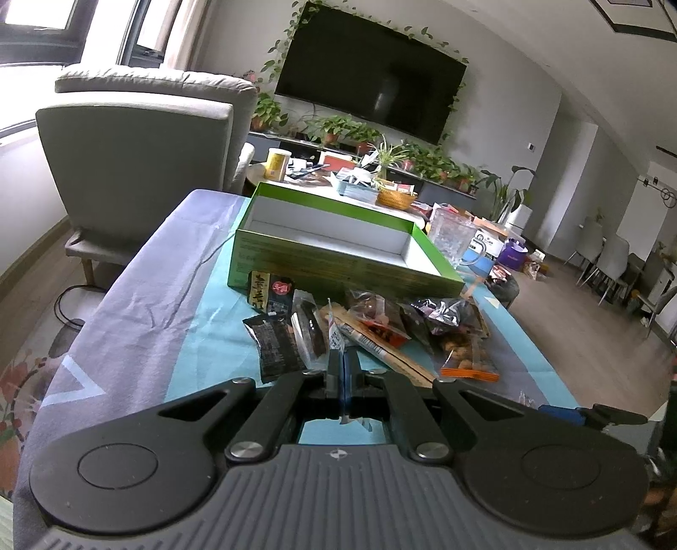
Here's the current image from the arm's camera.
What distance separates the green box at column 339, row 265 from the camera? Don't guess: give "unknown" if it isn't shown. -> 0.35 m
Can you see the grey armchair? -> Yes
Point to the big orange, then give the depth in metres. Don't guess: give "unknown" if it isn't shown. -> unknown
